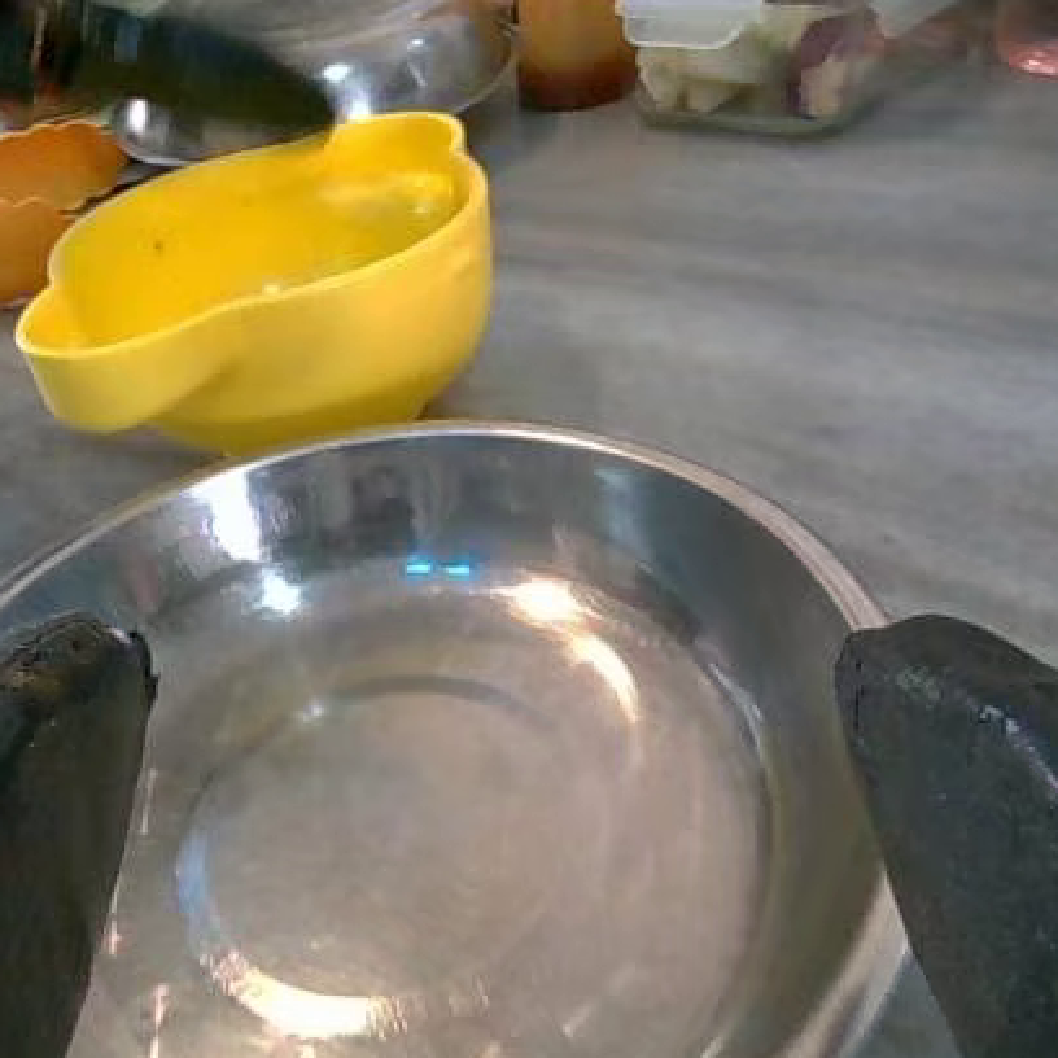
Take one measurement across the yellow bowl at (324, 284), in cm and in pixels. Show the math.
Real size ≈ 10.6 cm
Edges: (26, 359), (489, 243)
Apparent size = √((489 - 26)² + (359 - 243)²) = 477 px
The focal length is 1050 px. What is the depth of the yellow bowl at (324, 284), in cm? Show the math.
Depth = focal length × real size / apparent size = 1050 × 10.6 / 477 = 23.3 cm
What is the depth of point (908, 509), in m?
0.222
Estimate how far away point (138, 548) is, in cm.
21.2
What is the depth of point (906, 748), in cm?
8.3
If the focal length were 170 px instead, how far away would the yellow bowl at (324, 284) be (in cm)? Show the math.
Depth = focal length × real size / apparent size = 170 × 10.6 / 477 = 3.8 cm
